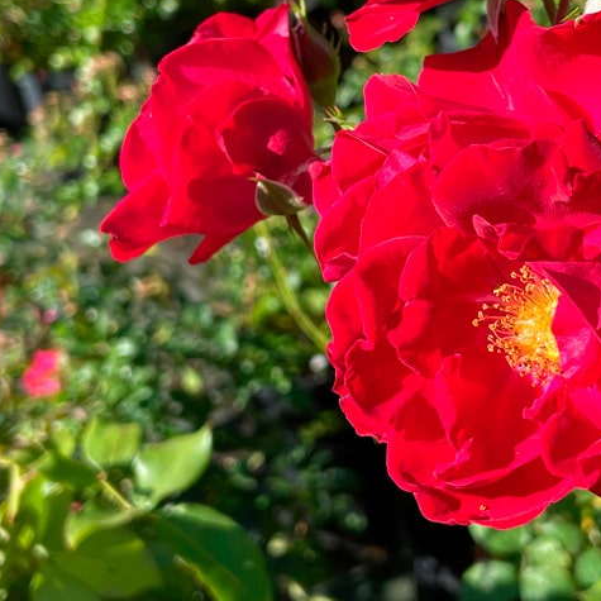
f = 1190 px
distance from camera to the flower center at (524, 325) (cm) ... 22.4
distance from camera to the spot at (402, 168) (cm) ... 20.7
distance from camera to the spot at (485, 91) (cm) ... 22.1
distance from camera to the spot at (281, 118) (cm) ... 25.3
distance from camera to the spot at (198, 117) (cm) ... 25.2
